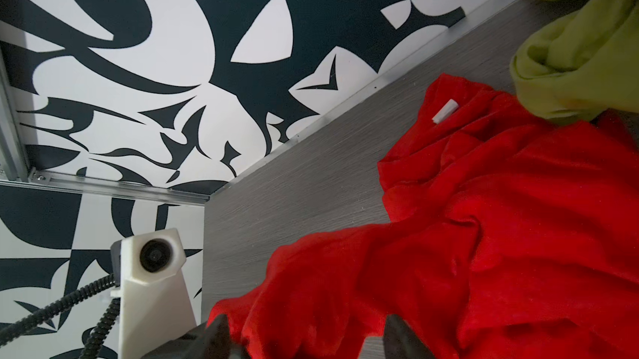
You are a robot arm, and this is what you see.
the red cloth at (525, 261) left/right of gripper ... right
fingertips to the red cloth along approach axis ... 6.0 cm
